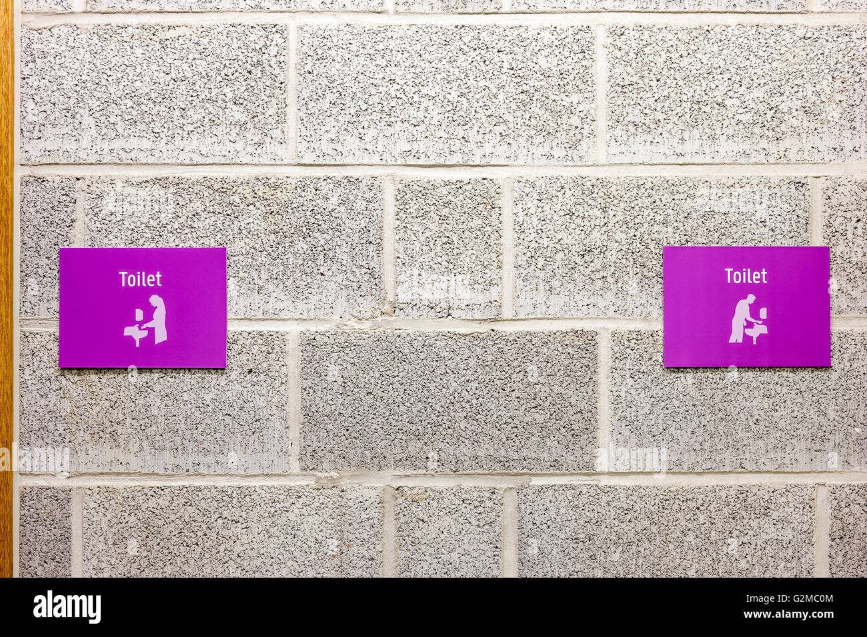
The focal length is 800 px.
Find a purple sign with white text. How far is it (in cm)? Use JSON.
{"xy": [745, 307], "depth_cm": 119.5}
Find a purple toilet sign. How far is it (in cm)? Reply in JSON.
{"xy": [143, 307], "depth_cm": 119.6}
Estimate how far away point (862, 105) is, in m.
1.20
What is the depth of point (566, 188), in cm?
119.9
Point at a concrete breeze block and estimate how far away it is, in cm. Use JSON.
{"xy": [448, 400], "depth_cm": 119.4}
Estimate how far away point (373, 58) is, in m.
1.20
